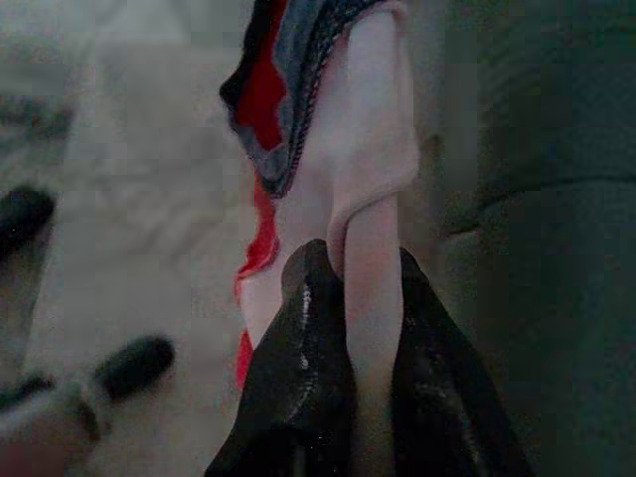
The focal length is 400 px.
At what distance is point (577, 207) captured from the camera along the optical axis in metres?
0.324

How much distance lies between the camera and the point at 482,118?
0.470 metres

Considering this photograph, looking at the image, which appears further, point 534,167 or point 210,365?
point 210,365

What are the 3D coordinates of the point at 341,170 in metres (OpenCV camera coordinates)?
(0.004, -0.012, 0.073)

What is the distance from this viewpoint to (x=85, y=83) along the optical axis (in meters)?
0.651

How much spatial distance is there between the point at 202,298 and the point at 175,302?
0.040m

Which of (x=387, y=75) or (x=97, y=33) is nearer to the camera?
(x=387, y=75)

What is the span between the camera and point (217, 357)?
0.612m

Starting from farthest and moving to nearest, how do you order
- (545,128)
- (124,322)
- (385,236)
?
(124,322)
(545,128)
(385,236)

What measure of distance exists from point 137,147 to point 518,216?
1.855ft

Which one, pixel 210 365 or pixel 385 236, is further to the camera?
pixel 210 365

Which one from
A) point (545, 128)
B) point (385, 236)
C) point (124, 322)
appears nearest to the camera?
point (385, 236)

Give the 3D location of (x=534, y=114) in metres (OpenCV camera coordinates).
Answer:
(0.201, -0.111, 0.370)

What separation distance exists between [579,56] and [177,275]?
1.871ft

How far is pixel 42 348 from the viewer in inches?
22.52

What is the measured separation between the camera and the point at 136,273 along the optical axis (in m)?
0.619

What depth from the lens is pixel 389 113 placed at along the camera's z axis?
2.80 inches

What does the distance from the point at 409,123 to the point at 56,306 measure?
0.667 metres

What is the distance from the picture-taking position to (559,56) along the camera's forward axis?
356 millimetres

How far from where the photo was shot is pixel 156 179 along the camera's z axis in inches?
25.47

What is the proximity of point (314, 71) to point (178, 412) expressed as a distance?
61.0cm

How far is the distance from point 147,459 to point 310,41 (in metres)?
0.643

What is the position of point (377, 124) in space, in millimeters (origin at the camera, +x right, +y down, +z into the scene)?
(11, -19, 70)
